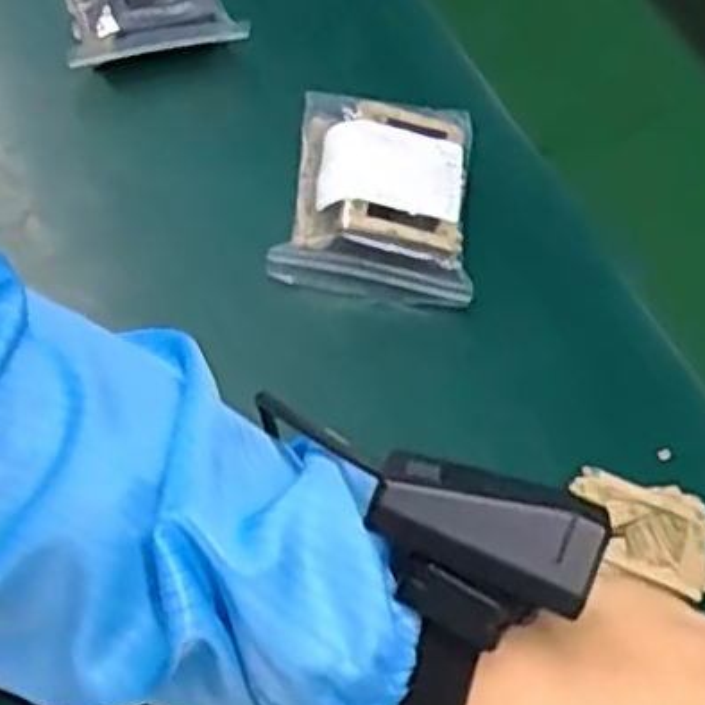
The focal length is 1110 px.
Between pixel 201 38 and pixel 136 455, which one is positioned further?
pixel 201 38

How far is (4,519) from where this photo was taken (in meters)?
0.354

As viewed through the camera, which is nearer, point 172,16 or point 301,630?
point 301,630

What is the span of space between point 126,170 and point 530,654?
11.71 inches

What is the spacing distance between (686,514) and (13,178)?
0.336 metres

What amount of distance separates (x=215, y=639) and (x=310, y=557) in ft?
0.124

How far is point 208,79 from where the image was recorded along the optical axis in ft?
1.800

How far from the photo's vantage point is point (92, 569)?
348mm

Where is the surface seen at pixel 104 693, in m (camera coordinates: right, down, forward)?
(-0.078, 0.106, 0.355)

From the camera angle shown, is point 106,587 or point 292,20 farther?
point 292,20

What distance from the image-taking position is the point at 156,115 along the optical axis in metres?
0.540

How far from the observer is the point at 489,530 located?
33.7 centimetres

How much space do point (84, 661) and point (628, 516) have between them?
0.222 m

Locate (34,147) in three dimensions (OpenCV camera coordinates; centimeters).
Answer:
(-15.3, -9.9, 52.5)

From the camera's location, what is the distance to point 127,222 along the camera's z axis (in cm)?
51.3

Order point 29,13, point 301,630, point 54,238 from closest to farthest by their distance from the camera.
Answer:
1. point 301,630
2. point 54,238
3. point 29,13

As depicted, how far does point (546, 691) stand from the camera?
349 millimetres

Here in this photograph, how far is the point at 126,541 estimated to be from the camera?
1.155 ft

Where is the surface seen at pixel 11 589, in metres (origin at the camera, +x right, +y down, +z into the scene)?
(-0.107, 0.074, 0.354)

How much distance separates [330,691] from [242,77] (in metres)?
0.324

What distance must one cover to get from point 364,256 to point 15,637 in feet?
0.715

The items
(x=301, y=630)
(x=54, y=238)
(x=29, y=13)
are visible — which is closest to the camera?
(x=301, y=630)

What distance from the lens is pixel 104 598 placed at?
350 millimetres
